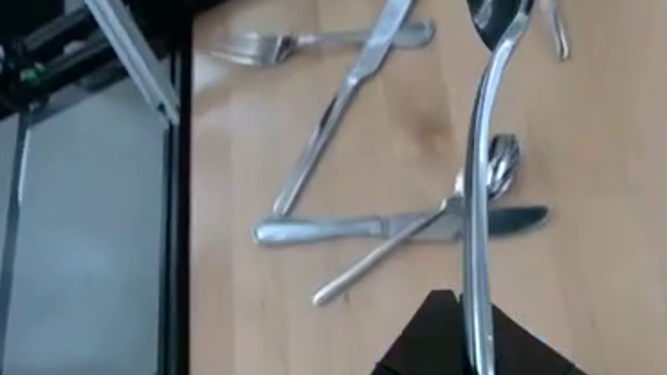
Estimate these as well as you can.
What is the distance between the camera and point (229,18)?
0.546 metres
Can you see whether point (47,217) or point (410,273) is farther from the camera?
point (47,217)
I'd like the distance from the camera to the spoon at (502,166).
0.345 metres
Find the distance between point (276,45) and the camera.
0.493 metres
What's the camera's distance to point (49,152)?
2.279 metres
Depth-wise, which is further back, point (298,374) or point (599,228)?
point (298,374)
